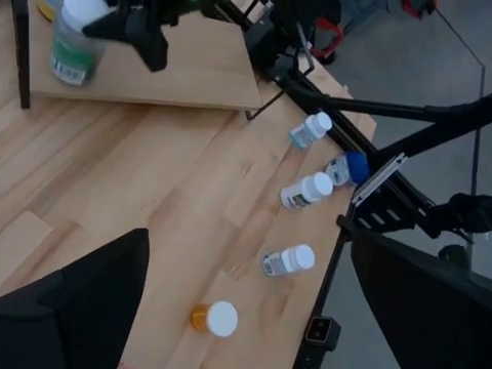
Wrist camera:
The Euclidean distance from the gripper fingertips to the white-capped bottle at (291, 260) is 441 mm.
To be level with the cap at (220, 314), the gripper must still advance 265 mm.
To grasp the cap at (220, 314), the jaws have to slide left.
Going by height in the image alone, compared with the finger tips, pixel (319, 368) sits lower.
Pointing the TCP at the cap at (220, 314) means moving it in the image down.
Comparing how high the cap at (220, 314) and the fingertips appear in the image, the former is lower.
